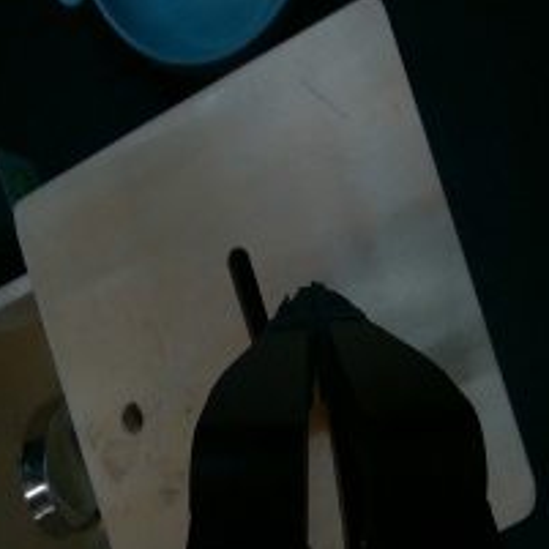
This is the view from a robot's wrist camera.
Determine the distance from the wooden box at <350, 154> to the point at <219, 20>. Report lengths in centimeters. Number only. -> 13.6
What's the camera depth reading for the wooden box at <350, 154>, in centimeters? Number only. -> 14.1
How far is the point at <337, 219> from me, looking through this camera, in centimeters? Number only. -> 14.1
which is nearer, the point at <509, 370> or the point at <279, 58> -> point at <279, 58>
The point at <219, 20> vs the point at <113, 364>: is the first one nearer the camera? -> Nope
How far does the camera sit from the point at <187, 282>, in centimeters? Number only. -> 14.7
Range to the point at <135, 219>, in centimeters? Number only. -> 14.9
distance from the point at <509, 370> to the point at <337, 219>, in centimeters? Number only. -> 15.3
